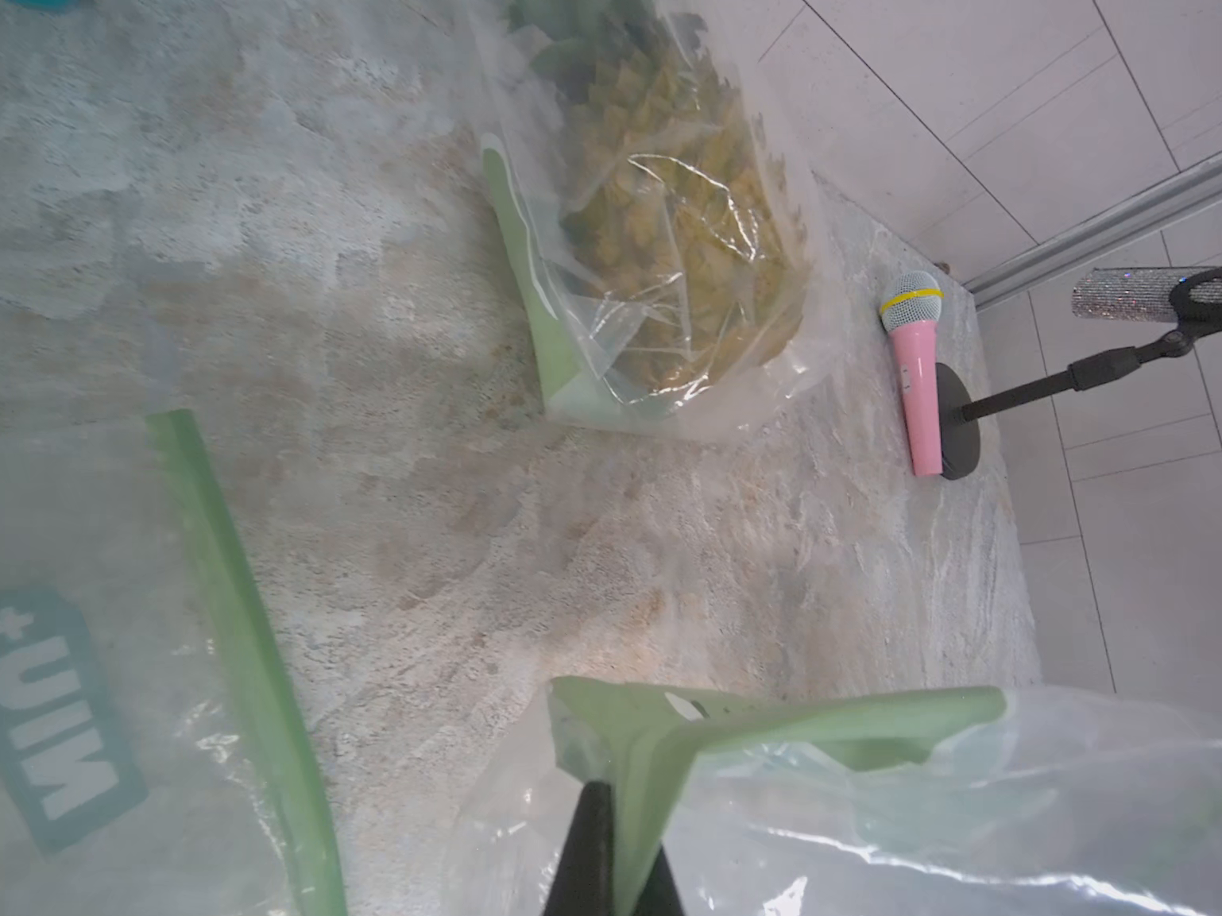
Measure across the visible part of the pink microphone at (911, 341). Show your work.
Physical span ≈ 15.9 cm
Opposite edges: (911, 272), (911, 453)
Span in the image = 453 - 272 = 181 px
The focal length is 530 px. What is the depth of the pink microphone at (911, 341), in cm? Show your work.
Depth = focal length · physical span / span in the image = 530 · 15.9 / 181 = 46.6 cm
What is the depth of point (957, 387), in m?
0.555
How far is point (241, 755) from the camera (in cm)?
17.2
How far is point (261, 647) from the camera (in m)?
0.182
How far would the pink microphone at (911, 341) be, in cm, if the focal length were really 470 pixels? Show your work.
Depth = focal length · physical span / span in the image = 470 · 15.9 / 181 = 41.3 cm
